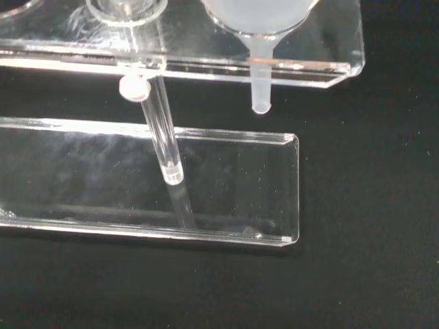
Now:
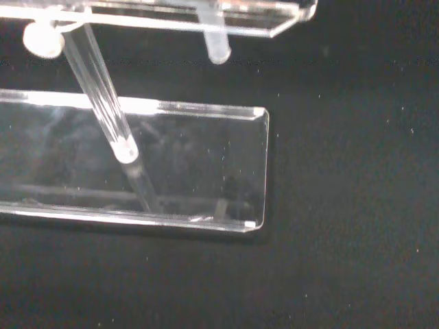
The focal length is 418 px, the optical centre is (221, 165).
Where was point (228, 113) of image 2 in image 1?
[261, 139]
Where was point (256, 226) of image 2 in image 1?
[292, 241]
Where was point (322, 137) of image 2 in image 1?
[347, 159]
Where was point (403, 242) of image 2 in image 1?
[425, 254]
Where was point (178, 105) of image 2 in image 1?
[217, 132]
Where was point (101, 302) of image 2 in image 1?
[157, 309]
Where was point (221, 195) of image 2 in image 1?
[258, 213]
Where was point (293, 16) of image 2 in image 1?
[344, 73]
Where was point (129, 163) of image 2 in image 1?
[175, 185]
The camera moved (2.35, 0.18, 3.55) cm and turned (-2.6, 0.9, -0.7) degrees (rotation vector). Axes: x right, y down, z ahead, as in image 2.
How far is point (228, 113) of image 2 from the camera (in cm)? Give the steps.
Match in image 1: (261, 139)
Lens distortion: small
Without the rotation = (261, 139) rotated by (2.6, -0.9, 0.7) degrees = (255, 120)
Shift in x = 255 - 228 = 27 px
Pixels from centre = 255 - 221 = 34 px
Depth = (focal length * move right - pixels from centre * move ahead) / shift = (418 * 2.35 - 34 * 3.55) / 27 = (982.3 - 120.7) / 27 = 861.6 / 27 = 31.9 cm
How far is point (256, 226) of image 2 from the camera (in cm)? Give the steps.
Match in image 1: (292, 241)
Lens distortion: small
Without the rotation = (292, 241) rotated by (2.6, -0.9, 0.7) degrees = (284, 222)
Shift in x = 284 - 256 = 28 px
Pixels from centre = 284 - 221 = 63 px
Depth = (focal length * move right - pixels from centre * move ahead) / shift = (418 * 2.35 - 63 * 3.55) / 28 = (982.3 - 223.65) / 28 = 758.65 / 28 = 27.1 cm
